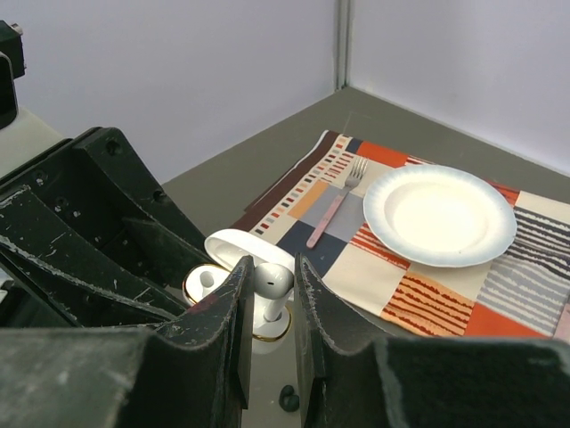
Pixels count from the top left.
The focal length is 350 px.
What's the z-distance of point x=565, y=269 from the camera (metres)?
0.458
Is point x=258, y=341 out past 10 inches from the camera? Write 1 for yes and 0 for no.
0
